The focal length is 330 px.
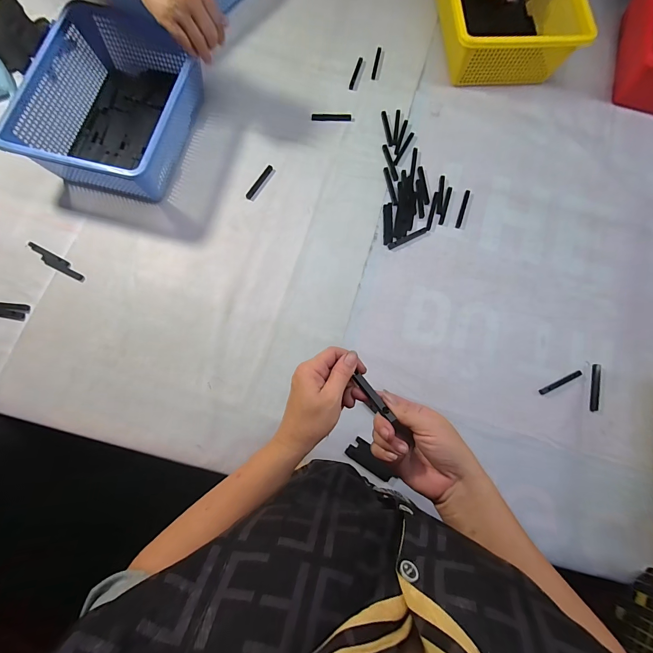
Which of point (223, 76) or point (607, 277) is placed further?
point (223, 76)

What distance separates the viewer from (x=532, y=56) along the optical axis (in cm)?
64.9

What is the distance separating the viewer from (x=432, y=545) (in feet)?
0.753

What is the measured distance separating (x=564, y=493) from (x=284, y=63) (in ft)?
3.057

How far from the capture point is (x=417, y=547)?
22.8cm

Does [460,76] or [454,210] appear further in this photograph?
[460,76]

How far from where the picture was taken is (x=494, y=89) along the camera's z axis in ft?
2.338

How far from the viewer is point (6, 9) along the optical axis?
2.185 feet

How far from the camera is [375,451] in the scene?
0.326m

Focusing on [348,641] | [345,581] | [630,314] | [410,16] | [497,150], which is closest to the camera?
[348,641]

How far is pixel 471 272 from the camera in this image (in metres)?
0.580

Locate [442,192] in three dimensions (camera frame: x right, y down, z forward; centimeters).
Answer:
(21.3, -24.5, 61.8)

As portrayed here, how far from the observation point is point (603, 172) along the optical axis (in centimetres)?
64.6

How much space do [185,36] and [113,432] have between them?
1.943 feet

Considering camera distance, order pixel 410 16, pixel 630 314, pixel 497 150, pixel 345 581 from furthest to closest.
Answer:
pixel 410 16 > pixel 497 150 > pixel 630 314 > pixel 345 581

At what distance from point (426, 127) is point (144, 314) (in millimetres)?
635

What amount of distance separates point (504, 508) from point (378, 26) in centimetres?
91.6

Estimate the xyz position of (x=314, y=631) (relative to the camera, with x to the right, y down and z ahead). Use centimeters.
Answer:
(-0.7, 17.6, 18.0)

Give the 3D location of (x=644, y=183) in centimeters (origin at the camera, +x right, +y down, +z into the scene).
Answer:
(60.8, -27.2, 65.0)

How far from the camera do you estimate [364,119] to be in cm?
66.0

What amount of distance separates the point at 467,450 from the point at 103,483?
2.525 feet

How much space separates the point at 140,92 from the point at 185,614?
0.819 meters

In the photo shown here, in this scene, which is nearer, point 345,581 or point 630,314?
point 345,581
